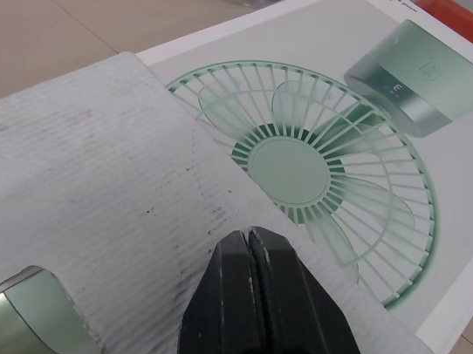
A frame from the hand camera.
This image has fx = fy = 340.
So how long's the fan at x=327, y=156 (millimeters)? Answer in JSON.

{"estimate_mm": 104}

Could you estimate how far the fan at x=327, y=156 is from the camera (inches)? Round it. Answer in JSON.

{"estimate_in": 5}

